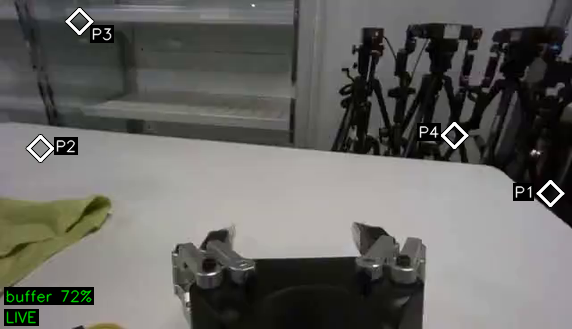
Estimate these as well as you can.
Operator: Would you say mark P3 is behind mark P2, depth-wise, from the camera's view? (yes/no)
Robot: Yes.
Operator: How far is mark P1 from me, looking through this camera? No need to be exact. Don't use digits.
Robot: One thousand fifty-eight millimetres.
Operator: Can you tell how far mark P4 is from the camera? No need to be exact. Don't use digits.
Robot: One thousand two hundred seventy-seven millimetres.
